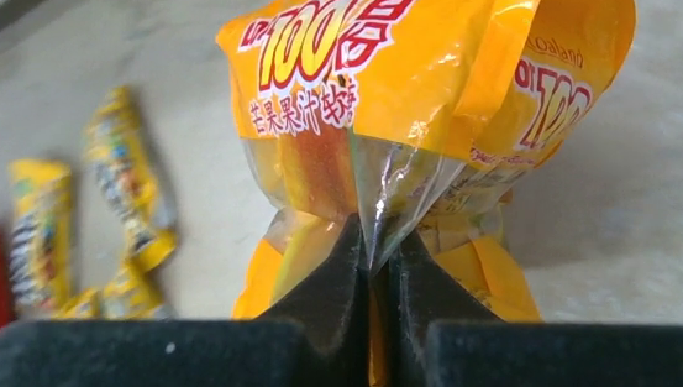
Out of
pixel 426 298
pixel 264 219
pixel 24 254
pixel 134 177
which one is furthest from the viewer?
pixel 24 254

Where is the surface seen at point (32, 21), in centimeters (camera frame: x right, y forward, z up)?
(-27.3, 49.0, 15.3)

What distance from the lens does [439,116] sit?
102 mm

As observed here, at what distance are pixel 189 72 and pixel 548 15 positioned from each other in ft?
1.008

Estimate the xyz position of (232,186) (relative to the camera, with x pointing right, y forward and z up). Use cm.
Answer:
(-6.9, 35.0, 0.5)

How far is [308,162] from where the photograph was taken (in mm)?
138

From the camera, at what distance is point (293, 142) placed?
14.1 cm

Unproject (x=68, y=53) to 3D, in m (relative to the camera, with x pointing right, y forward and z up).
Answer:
(-0.225, 0.458, 0.116)

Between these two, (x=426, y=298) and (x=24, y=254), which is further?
(x=24, y=254)

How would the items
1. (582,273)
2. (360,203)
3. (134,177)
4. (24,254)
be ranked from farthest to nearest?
(24,254) → (134,177) → (582,273) → (360,203)

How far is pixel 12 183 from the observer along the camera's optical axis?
516 mm

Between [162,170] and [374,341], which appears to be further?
[162,170]

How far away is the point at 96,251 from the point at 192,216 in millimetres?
115

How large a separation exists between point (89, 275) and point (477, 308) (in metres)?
0.430

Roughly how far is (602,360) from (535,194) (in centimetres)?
21.9

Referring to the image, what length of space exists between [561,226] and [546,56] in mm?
145

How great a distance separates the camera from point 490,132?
0.348 feet

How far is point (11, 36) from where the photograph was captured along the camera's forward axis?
514mm

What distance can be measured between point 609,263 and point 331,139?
0.521 ft

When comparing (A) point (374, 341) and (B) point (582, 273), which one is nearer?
(A) point (374, 341)

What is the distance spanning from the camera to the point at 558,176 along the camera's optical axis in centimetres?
23.3

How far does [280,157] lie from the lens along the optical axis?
149 millimetres

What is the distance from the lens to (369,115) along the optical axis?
0.110 metres
